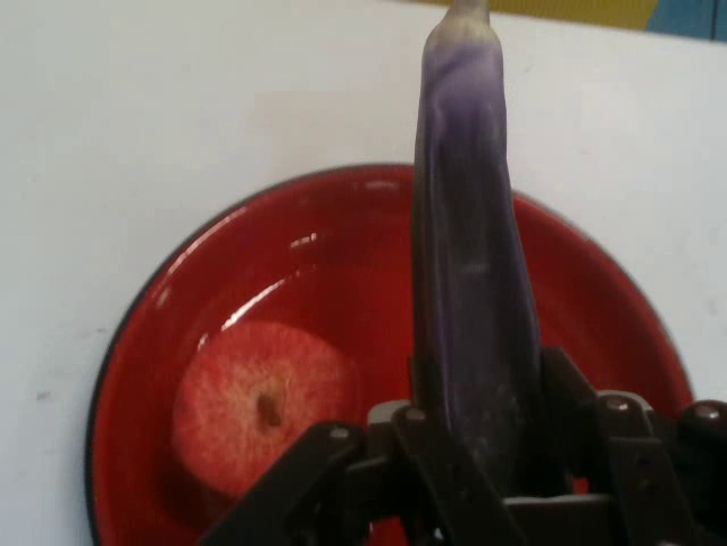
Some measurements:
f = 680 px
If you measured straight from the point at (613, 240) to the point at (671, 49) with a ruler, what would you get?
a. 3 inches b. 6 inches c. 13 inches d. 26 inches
b
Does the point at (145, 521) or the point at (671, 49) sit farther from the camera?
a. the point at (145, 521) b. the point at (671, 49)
b
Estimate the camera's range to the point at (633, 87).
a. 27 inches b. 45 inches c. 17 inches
c
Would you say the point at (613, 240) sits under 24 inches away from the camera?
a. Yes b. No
a
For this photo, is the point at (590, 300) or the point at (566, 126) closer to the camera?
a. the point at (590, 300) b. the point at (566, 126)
a
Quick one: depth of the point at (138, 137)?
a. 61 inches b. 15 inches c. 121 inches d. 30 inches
b
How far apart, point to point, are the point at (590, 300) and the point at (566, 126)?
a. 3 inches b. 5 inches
b
